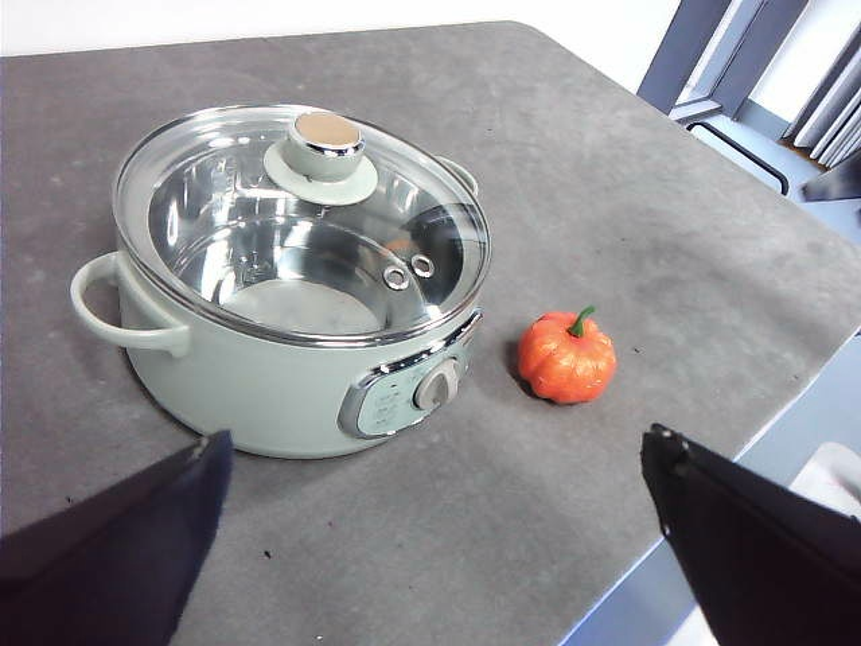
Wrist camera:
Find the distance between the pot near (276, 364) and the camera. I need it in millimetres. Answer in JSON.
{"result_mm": 337}

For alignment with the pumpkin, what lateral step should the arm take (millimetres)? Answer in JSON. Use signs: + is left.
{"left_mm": -105}

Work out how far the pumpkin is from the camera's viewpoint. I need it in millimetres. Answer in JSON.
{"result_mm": 500}

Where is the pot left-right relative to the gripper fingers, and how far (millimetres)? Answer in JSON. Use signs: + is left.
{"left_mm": 90}

